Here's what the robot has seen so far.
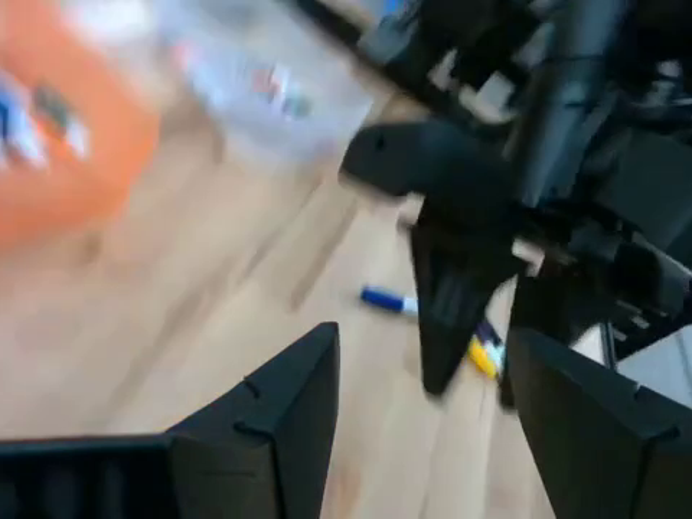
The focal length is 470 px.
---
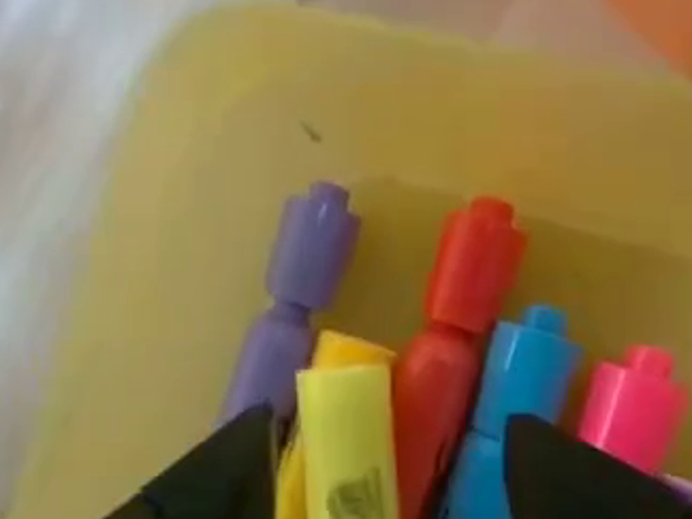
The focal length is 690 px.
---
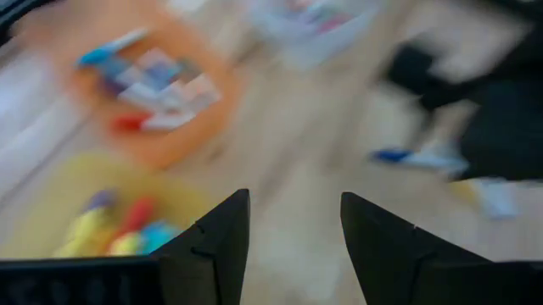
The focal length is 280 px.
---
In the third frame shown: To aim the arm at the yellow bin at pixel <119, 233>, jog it 14.2cm left and 8.6cm down.
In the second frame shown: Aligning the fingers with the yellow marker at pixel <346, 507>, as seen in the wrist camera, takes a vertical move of 1.4cm down.
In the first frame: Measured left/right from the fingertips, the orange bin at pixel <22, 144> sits 23.5cm left.
